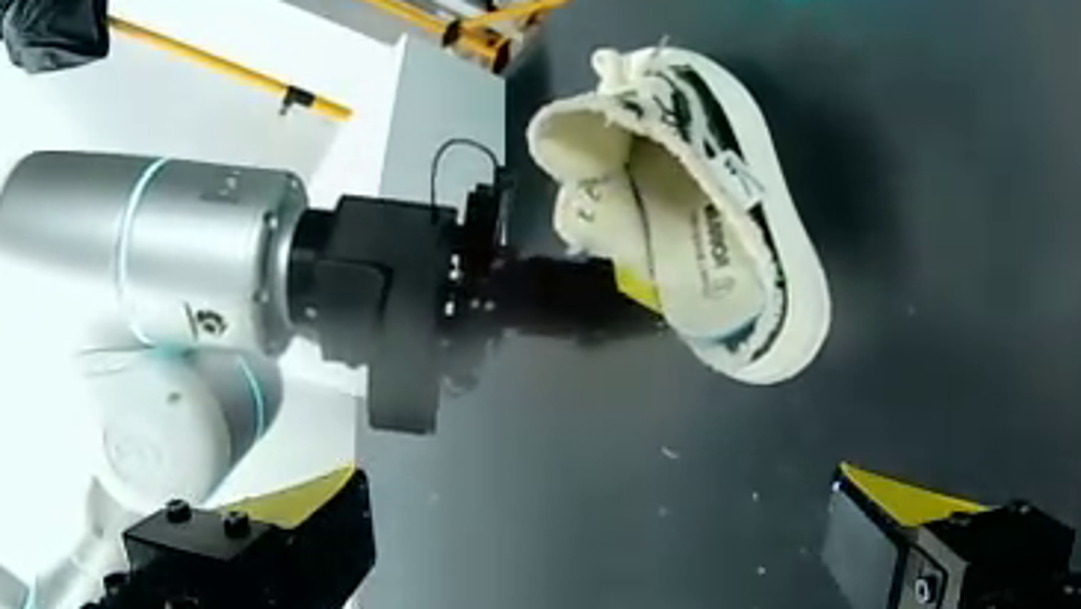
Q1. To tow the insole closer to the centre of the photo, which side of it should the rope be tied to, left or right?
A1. Left.

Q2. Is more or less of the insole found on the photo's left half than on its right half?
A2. Less.

